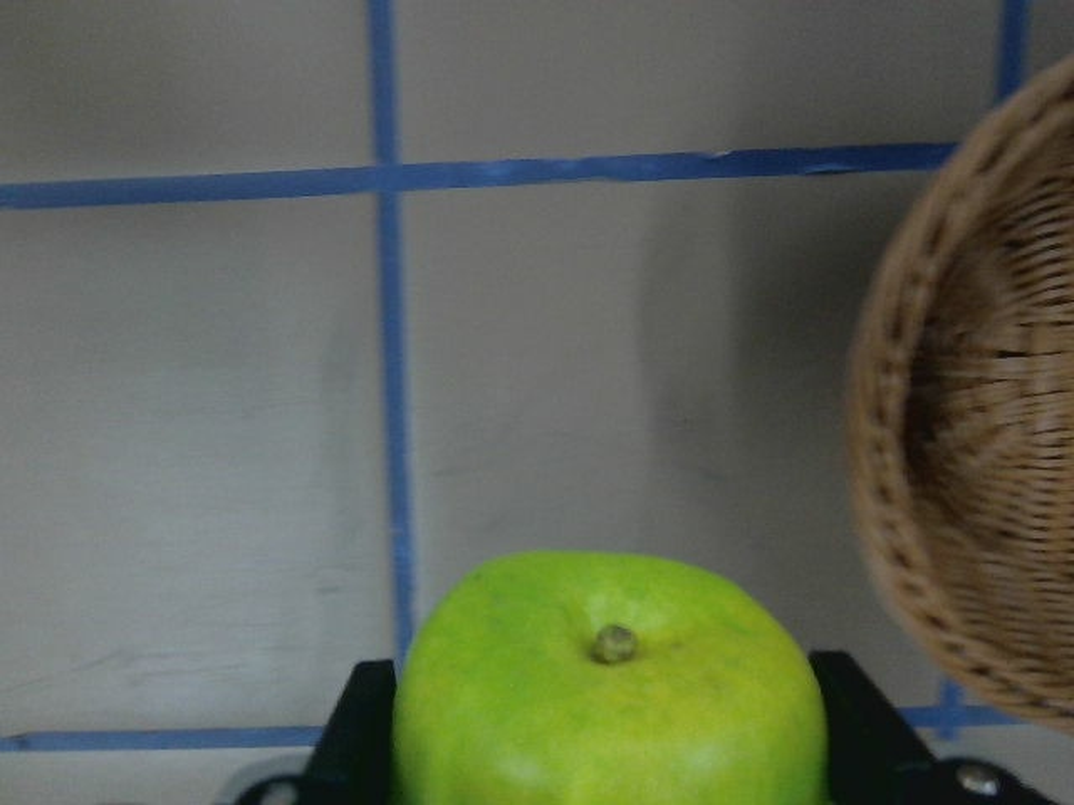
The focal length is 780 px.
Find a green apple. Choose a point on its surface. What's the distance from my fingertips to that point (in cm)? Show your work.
Where the fingertips would meet: at (598, 685), depth ≈ 16.0 cm
Green apple: at (576, 678), depth ≈ 12.5 cm
Forward = object depth - fingertip depth = 12.5 - 16.0 = -3.5 cm
Right of the fingertips ≈ -0.6 cm
Down from the fingertips ≈ -1.4 cm
Distance = √(forward² + right² + down²) = √((-3.5)² + (-0.6)² + (-1.4)²) = 3.8 cm
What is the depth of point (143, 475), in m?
0.321
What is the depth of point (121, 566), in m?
0.330
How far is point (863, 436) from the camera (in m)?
0.246
